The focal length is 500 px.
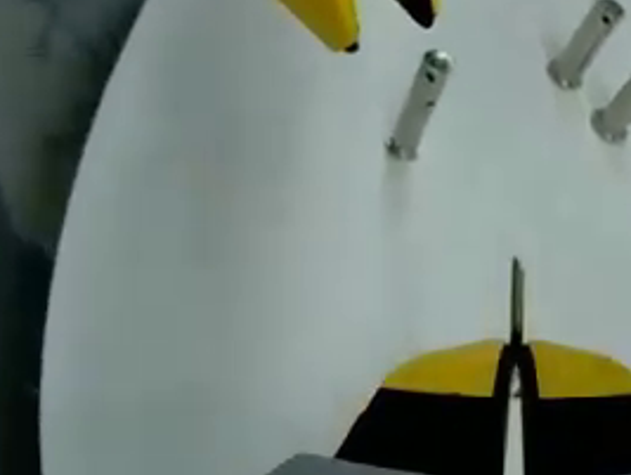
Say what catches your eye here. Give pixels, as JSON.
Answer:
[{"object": "cotter pin", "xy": [518, 296]}]

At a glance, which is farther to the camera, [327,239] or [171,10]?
[171,10]

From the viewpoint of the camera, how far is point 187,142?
23.8 centimetres

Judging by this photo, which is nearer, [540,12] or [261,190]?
[261,190]

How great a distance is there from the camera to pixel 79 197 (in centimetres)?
22.0

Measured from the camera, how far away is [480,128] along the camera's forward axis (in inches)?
10.21

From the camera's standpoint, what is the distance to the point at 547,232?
0.235m

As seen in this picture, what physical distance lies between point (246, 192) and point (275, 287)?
0.151ft

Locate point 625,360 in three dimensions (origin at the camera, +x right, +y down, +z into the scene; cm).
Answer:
(14.2, 6.7, 20.6)

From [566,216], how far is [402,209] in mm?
89

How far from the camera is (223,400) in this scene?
0.191 m

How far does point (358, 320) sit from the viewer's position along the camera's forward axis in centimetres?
21.0

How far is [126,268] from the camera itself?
0.209m

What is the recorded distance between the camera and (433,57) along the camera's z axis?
0.191m

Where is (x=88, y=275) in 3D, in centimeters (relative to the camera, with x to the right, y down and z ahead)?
(-10.2, 2.1, 20.6)

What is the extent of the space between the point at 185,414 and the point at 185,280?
56mm

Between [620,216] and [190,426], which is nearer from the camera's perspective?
[190,426]

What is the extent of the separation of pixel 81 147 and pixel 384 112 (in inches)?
6.55
